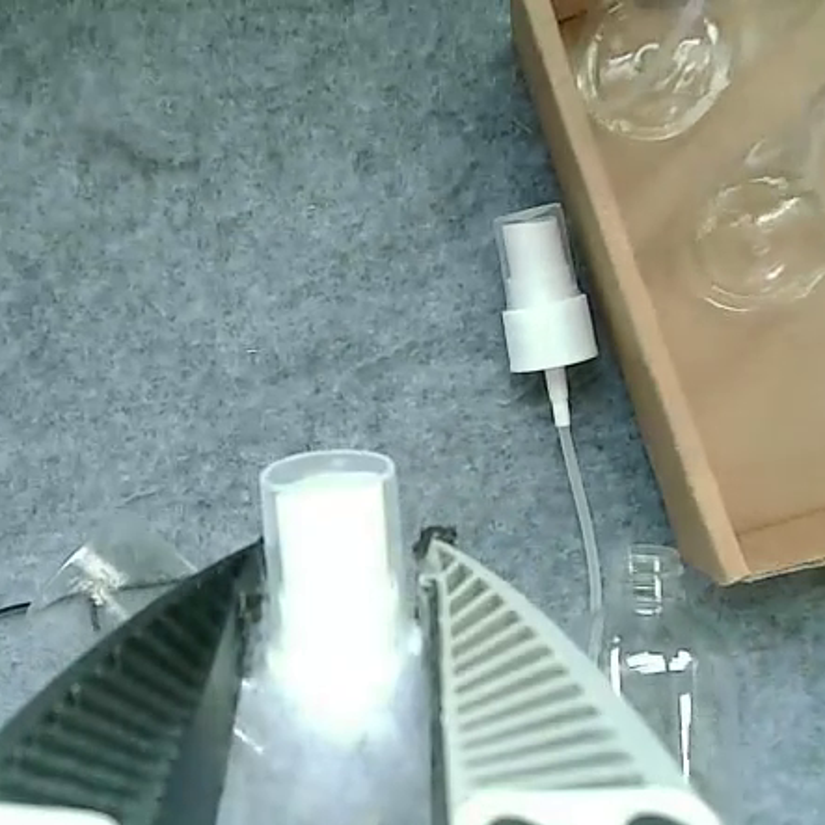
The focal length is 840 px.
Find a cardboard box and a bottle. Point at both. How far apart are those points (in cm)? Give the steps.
Cardboard box: at (768, 410), depth ≈ 22.4 cm
Bottle: at (656, 650), depth ≈ 23.5 cm
Difference across the image ≈ 7.1 cm
Depth difference = 23.5 - 22.4 = 1.1 cm
Straight-line distance = √(difference across the image² + depth difference²) = √(7.1² + 1.1²) = 7.2 cm
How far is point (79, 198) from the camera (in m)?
0.25
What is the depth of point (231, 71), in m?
0.24
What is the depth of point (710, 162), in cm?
22.1
